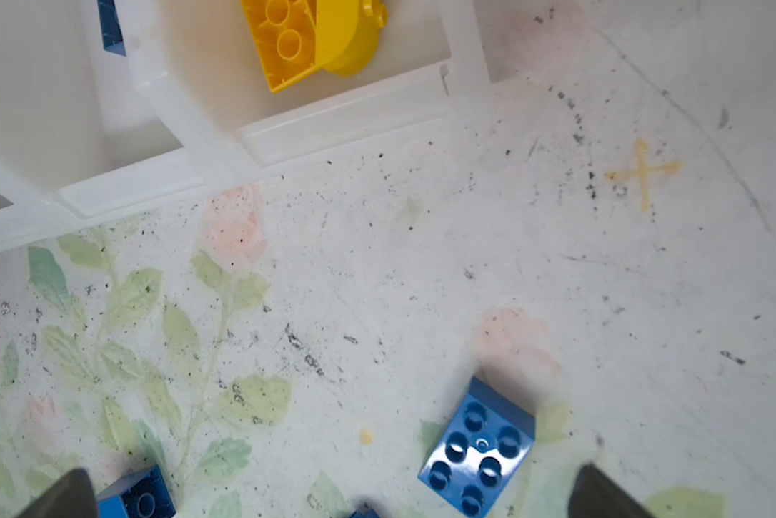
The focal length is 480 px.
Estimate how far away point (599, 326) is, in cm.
20.4
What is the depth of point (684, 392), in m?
0.19
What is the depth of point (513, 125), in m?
0.21
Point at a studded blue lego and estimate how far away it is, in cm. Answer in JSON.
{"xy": [480, 452], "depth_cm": 20.8}
